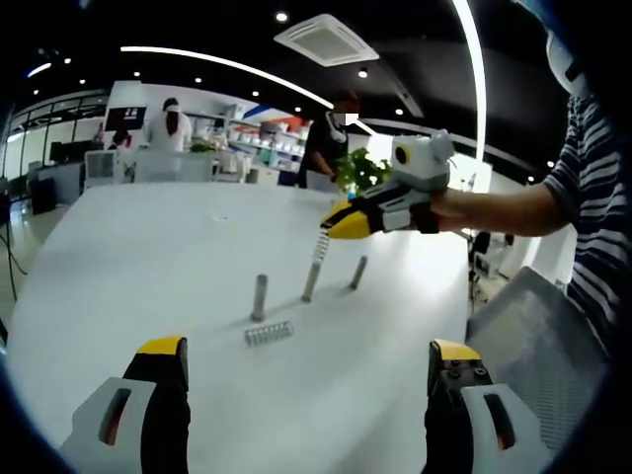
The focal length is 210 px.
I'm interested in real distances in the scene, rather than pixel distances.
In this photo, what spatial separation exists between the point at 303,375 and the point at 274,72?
16.520 feet

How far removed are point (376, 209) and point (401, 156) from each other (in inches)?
3.10

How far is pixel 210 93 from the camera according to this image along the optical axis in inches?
138.73

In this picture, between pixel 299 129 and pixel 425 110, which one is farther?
pixel 299 129

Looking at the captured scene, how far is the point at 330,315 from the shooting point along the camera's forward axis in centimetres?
26.8

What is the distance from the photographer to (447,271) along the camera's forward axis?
0.566m

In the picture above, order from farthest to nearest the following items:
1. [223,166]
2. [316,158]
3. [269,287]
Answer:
[223,166] → [316,158] → [269,287]

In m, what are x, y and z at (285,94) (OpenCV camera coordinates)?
(-0.701, -3.857, 4.313)

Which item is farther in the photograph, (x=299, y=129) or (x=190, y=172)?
(x=299, y=129)

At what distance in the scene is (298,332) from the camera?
0.226m

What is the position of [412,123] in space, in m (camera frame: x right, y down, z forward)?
(2.378, -2.911, 4.005)

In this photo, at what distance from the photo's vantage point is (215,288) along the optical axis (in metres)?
0.255

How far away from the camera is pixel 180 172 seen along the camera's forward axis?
0.895 metres

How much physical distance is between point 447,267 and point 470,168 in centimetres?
478.4

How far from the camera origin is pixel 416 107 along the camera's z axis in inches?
129.80

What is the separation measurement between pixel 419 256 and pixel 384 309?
412 mm

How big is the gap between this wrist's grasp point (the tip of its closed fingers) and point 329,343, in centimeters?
11.8

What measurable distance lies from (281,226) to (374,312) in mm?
360

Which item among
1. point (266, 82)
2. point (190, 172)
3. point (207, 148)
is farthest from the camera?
point (266, 82)

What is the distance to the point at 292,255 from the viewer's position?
1.363ft

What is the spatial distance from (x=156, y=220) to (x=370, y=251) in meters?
0.559

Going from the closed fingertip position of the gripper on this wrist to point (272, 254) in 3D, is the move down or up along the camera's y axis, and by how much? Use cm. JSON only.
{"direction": "up", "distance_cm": 4.1}

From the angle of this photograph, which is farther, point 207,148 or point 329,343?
point 207,148

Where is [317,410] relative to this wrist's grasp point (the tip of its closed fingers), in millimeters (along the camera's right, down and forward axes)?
(0, 82, 21)

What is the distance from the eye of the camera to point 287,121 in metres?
4.767

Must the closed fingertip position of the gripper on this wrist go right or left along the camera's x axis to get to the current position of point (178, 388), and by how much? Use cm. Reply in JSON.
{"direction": "left", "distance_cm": 5.7}

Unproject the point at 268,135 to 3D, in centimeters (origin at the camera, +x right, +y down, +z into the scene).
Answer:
(-91.3, -221.0, 375.5)
